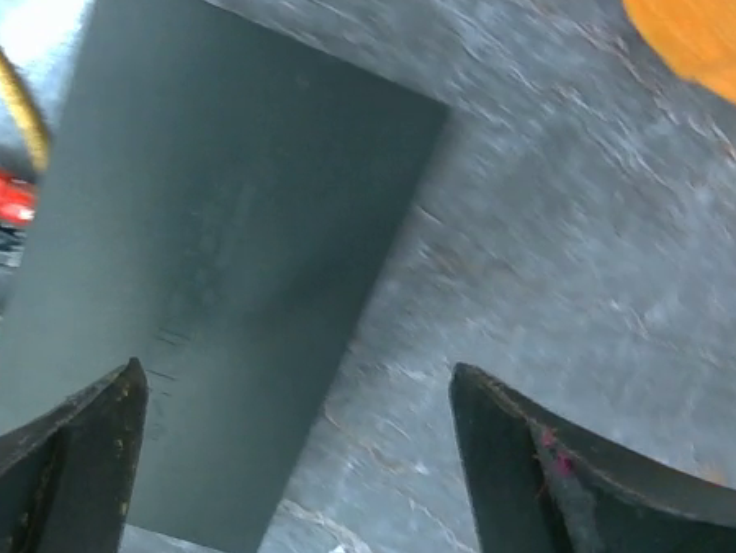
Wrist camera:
<question>Please determine whether the spot at (x=313, y=229) is closer to the camera than the spot at (x=718, y=314). (Y/N)</question>
<answer>Y.</answer>
<question>How far off is the spot at (x=7, y=108) from whoever took this picture?</question>
<answer>Roughly 18.9 cm.</answer>
<question>Find the distance between the spot at (x=324, y=246) and the camera.</question>
<answer>Roughly 18.6 cm.</answer>
<question>Verify: the spot at (x=646, y=522) has smaller depth from the camera than the spot at (x=252, y=130). (Y/N)</question>
<answer>Y.</answer>
